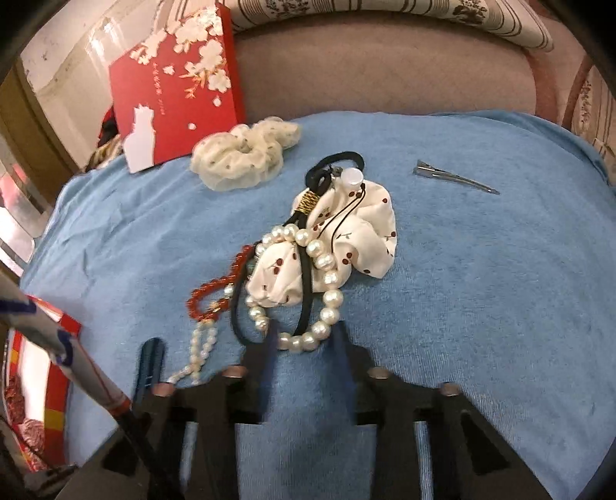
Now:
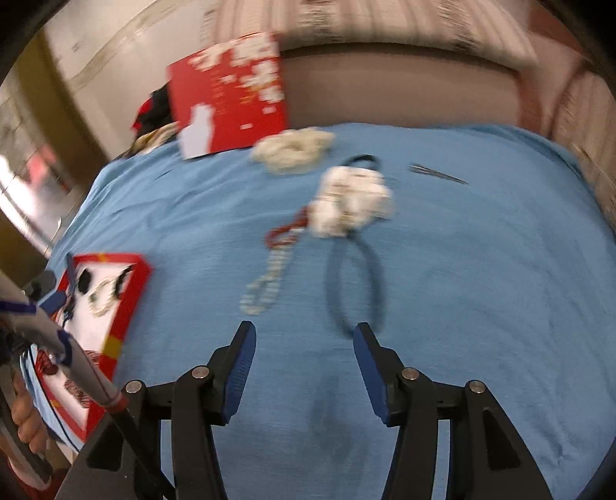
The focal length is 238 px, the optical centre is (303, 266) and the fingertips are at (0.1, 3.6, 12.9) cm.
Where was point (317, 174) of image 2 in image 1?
[272, 185]
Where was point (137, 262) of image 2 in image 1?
[64, 318]
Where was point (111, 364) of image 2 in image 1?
[56, 434]
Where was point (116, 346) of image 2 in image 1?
[59, 416]
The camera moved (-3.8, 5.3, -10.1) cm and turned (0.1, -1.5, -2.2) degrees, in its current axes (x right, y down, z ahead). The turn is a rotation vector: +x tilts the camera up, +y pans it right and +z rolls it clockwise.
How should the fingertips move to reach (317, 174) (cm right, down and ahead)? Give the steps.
Match in image 1: (272, 185)
Lens distortion: small
Without the rotation = (272, 185) rotated by (-0.1, 1.5, 2.2) degrees = (281, 185)
Disparity in x = 281 - 317 = -36 px
Pixels from centre = 281 - 303 = -22 px
Depth = (focal length · move right - pixels from centre · move ahead) / disparity = (238 · (-3.8) - (-22) · (-10.1)) / (-36) = (-904.4 - 222.2) / (-36) = -1126.6 / (-36) = 31.3 cm
Right of the camera ≈ 1.9 cm
Down from the camera ≈ -12.8 cm
From the fingertips = (right, down, depth) - fingertips = (1.9, -12.8, 31.3) - (0.1, 3.6, 12.9) = (1.8, -16.4, 18.4) cm
Between the fingers? no
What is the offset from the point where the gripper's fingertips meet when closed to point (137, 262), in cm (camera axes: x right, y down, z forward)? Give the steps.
Match in image 1: (64, 318)
Lens distortion: too large to triangulate
Depth ≈ 24.9 cm
Right of the camera ≈ -21.2 cm
Down from the camera ≈ -0.4 cm
From the fingertips = (right, down, depth) - fingertips = (-21.2, -0.4, 24.9) - (0.1, 3.6, 12.9) = (-21.3, -4.0, 12.0) cm
Between the fingers? no
